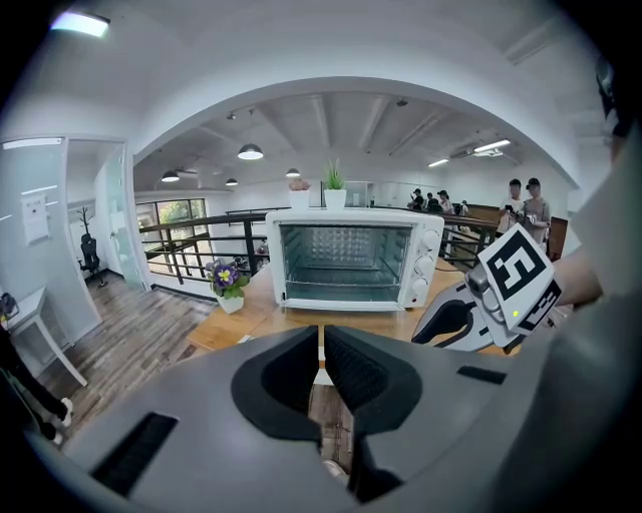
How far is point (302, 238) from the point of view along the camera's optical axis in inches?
23.11

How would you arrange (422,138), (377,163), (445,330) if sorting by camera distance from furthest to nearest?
(377,163)
(422,138)
(445,330)

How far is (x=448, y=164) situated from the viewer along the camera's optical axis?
4284mm

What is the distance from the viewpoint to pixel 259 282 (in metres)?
0.555

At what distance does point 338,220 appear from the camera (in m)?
0.321

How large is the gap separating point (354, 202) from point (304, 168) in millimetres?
2365

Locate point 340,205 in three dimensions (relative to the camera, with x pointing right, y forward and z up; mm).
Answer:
(51, 347, 112)

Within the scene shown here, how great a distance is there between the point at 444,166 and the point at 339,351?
7424 millimetres

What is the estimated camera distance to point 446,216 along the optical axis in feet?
3.532

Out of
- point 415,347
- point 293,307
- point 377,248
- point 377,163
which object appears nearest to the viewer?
point 415,347

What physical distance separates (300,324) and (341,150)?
6.161 meters

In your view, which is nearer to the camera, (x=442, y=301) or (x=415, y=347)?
(x=415, y=347)

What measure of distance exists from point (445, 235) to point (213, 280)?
3031 millimetres

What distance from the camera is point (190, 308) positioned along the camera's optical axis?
4.790 feet

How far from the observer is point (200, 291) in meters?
1.670

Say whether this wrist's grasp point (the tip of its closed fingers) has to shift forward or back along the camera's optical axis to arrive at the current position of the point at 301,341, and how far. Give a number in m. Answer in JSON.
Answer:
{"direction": "back", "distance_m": 0.028}

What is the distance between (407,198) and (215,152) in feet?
23.560

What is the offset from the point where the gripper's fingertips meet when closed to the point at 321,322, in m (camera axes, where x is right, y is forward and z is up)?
(-0.002, 0.257, -0.125)

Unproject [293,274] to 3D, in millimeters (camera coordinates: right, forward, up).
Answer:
(-83, 478, -68)

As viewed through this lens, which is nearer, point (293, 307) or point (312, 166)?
point (293, 307)

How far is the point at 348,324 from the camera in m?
0.358

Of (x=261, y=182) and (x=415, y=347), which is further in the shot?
(x=261, y=182)

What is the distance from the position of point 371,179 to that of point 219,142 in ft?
17.472

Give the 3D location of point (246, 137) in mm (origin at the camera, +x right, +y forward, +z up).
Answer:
(-2155, 3566, 3420)

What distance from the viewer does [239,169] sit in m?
5.387

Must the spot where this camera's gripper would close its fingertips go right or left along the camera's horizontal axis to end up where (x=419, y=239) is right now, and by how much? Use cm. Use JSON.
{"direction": "right", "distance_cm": 22.5}

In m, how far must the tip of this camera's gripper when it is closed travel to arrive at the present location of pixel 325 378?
0.218
